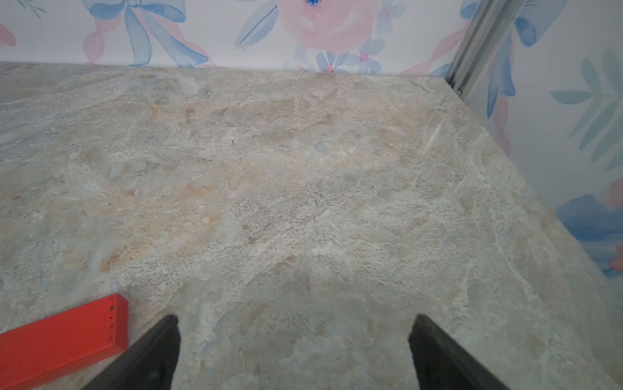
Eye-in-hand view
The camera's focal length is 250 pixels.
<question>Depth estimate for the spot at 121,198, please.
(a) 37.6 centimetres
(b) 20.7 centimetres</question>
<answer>(b) 20.7 centimetres</answer>
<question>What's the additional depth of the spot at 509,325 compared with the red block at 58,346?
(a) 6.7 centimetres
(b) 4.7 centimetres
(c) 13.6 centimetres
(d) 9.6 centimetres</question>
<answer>(b) 4.7 centimetres</answer>
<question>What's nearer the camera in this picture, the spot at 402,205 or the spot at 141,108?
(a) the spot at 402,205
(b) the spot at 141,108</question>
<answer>(a) the spot at 402,205</answer>
